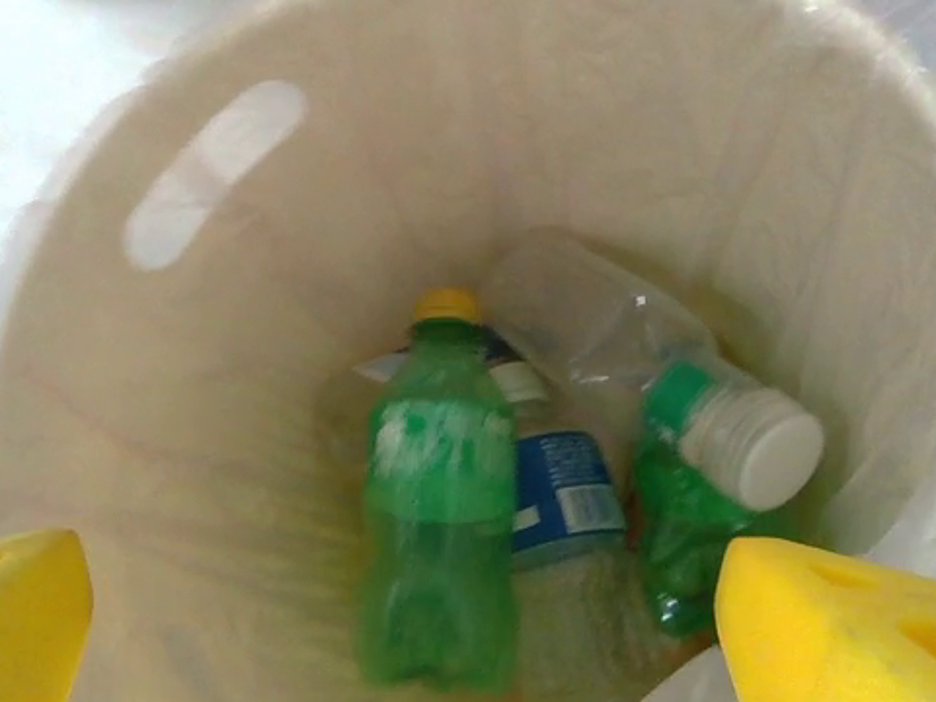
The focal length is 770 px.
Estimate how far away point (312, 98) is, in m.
0.293
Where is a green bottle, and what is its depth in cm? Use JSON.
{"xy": [435, 624], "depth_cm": 28.4}
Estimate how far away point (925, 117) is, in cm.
16.4
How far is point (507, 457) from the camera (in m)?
0.299
